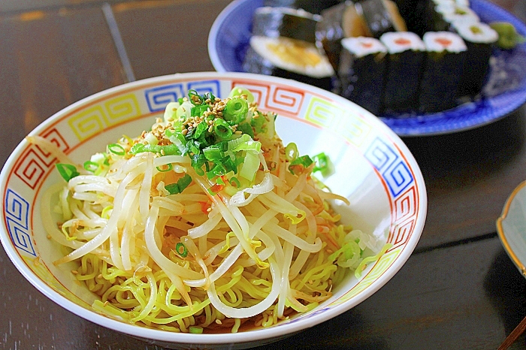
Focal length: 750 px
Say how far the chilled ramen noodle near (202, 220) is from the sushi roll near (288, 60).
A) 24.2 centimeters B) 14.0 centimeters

A)

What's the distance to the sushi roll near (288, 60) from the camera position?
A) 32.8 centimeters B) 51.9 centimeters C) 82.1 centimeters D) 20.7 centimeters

B)

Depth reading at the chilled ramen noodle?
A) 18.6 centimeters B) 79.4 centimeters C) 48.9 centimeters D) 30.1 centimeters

D)

